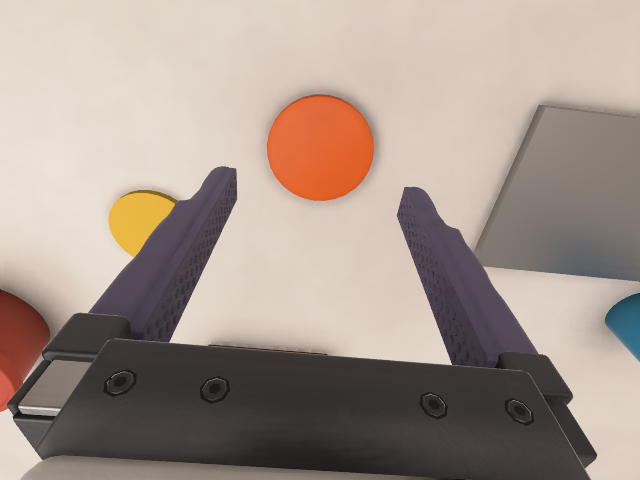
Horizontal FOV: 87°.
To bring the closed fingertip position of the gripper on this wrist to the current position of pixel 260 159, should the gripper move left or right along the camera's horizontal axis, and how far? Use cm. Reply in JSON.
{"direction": "left", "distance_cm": 4.0}

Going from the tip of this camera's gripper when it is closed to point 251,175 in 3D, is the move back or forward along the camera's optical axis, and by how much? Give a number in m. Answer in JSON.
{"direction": "forward", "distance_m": 0.068}

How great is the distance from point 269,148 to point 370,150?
65 mm

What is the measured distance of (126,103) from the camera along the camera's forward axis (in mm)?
209

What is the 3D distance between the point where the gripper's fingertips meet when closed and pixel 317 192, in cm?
6.7

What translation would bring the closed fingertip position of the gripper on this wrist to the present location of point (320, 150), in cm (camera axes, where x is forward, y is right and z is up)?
(5.0, 0.0, 3.4)

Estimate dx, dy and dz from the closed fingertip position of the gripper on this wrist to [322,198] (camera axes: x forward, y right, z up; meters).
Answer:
(0.070, 0.002, 0.006)

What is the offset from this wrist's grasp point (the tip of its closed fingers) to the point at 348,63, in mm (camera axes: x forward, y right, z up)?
(30, 17, 80)

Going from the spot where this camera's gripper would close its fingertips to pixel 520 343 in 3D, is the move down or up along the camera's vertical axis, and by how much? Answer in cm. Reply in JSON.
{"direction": "down", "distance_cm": 5.0}

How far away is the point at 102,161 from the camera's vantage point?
9.07 inches

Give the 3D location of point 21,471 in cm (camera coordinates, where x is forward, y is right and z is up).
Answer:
(49.1, -43.6, -33.8)

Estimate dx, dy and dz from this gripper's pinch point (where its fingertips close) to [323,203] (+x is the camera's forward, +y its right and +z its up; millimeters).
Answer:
(80, 3, 3)

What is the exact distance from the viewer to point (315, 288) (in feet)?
0.96

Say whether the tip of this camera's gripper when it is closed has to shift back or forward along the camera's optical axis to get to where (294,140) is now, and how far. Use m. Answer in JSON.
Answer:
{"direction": "forward", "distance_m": 0.047}

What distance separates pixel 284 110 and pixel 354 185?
0.219 feet

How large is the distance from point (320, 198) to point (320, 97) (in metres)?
0.07

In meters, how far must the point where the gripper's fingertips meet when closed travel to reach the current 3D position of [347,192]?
0.07

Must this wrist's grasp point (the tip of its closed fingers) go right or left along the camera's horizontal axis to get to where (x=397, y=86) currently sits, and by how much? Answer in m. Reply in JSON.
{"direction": "right", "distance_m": 0.047}

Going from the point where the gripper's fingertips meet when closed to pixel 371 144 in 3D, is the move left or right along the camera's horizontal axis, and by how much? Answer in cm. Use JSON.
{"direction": "right", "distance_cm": 3.3}

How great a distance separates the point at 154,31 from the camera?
0.19 meters
